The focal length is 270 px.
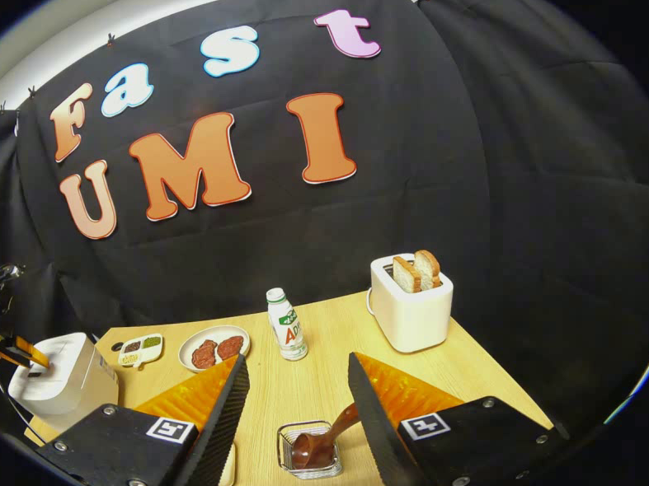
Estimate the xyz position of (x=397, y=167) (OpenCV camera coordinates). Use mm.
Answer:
(227, -256, 750)

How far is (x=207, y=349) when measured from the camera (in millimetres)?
599

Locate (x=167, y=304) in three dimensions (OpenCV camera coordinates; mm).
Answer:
(-556, 255, 804)

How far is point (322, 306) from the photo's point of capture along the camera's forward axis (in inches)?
30.25

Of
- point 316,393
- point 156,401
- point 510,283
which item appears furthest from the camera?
point 510,283

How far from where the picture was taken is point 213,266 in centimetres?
78.0

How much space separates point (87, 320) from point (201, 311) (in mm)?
604

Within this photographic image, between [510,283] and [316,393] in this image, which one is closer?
[316,393]

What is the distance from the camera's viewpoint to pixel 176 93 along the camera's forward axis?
590mm

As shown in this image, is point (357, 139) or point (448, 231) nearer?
point (357, 139)

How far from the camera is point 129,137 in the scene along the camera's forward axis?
0.605 metres

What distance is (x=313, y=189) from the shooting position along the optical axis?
2.444ft

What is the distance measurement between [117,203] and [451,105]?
117.4 centimetres

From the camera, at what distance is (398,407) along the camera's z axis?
8.6cm

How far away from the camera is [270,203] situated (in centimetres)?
74.2

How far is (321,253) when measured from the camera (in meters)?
0.810

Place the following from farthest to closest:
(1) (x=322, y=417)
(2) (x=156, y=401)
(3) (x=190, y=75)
(3) (x=190, y=75) → (1) (x=322, y=417) → (2) (x=156, y=401)

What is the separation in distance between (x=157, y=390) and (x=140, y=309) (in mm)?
465

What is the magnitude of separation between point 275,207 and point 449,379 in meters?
0.657

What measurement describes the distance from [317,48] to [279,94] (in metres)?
0.232

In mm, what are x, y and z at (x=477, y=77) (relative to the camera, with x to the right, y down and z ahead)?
(530, -608, 595)

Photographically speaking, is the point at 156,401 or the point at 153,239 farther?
the point at 153,239

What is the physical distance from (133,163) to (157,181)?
0.400 ft
